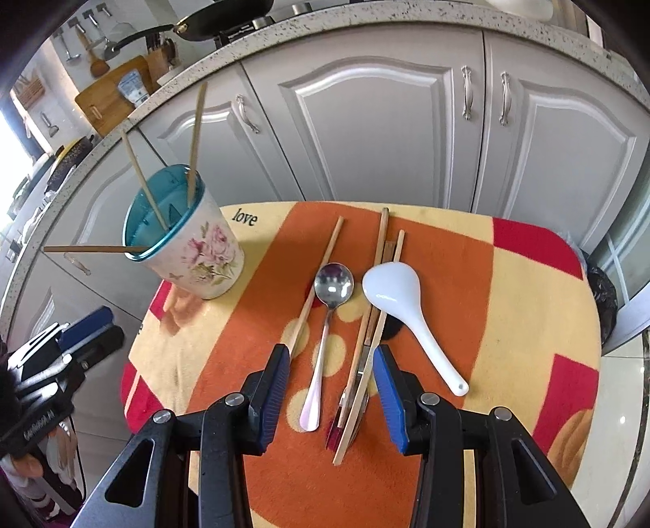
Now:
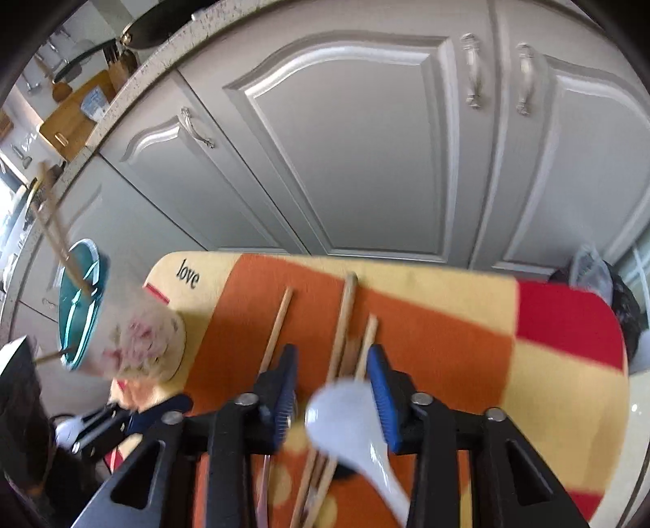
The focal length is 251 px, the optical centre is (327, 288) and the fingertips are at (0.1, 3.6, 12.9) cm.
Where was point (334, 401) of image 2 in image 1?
[383, 271]
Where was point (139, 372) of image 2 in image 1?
[207, 273]
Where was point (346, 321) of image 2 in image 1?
[384, 233]
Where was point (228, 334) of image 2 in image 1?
[288, 251]
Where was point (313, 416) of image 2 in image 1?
[368, 281]
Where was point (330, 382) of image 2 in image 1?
[377, 265]
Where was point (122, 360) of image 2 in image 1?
[200, 254]
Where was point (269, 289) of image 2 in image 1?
[323, 220]
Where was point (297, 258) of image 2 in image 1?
[343, 202]
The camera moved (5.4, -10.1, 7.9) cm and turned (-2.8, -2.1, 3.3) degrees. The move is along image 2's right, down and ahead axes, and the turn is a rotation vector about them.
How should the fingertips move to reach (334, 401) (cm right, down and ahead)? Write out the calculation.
Same point in image 1: (383, 271)
Lens distortion: small
Without the rotation = (383, 271) rotated by (2.8, 2.1, -3.3) degrees = (392, 255)
Shift in y = 255 - 401 = -146 px
Pixels from centre = 255 - 288 = -33 px
Depth = (focal length × move down - pixels from centre × move ahead) / shift = (251 × (-10.1) - (-33) × 7.9) / (-146) = (-2535.1 - (-260.7)) / (-146) = -2274.4 / (-146) = 15.6 cm
Right of the camera ≈ 0.5 cm
Down from the camera ≈ 7.6 cm
From the fingertips = (right, down, depth) - fingertips = (0.5, 7.6, 15.6) - (0.1, 3.6, 12.9) = (0.4, 4.0, 2.7) cm
Between the fingers? no
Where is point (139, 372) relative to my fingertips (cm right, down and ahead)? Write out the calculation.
Same point in image 1: (207, 273)
Lens distortion: too large to triangulate
Depth by eye ≈ 17.9 cm
Right of the camera ≈ -17.9 cm
Down from the camera ≈ 8.0 cm
From the fingertips = (right, down, depth) - fingertips = (-17.9, 8.0, 17.9) - (0.1, 3.6, 12.9) = (-18.0, 4.4, 5.0) cm
Between the fingers? no
